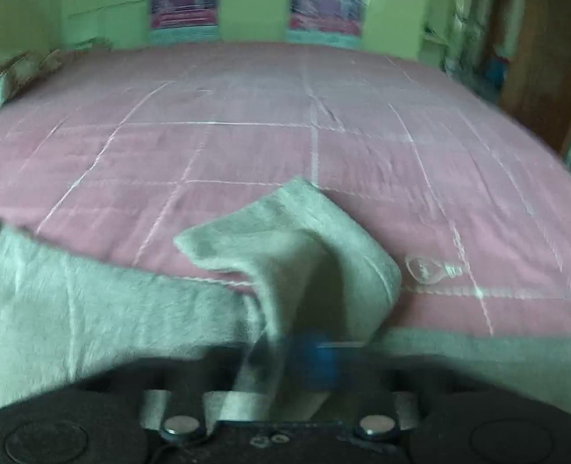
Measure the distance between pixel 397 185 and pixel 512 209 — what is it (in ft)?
0.505

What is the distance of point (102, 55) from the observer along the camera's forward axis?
103.0 cm

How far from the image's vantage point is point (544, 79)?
168.1 cm

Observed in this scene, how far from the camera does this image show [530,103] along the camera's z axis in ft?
6.160

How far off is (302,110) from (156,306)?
0.411 metres

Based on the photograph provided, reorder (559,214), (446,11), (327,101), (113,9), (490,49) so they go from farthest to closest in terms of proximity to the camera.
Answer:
(490,49) → (446,11) → (113,9) → (327,101) → (559,214)

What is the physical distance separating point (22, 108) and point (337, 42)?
1530 millimetres

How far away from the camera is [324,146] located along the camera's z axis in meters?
0.416

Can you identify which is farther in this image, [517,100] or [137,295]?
[517,100]

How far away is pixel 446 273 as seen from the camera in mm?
255

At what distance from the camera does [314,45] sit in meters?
1.075

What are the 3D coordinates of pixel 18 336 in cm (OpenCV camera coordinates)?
(-19.4, 7.2, 17.6)

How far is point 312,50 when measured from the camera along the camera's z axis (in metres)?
0.983

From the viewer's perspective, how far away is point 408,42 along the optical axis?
1.549m

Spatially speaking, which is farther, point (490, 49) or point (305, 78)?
point (490, 49)

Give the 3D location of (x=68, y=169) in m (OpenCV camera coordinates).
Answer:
(-0.283, -0.087, 0.365)

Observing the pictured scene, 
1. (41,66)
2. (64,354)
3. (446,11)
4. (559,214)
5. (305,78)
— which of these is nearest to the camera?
(64,354)

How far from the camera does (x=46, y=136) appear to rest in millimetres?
450

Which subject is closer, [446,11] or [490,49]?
[446,11]

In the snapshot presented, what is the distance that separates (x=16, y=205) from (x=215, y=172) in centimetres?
25.5

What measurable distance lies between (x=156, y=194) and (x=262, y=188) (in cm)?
10.9

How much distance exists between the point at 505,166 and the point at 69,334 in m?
0.567

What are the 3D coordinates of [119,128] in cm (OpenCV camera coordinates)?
(-25.7, -16.5, 45.5)
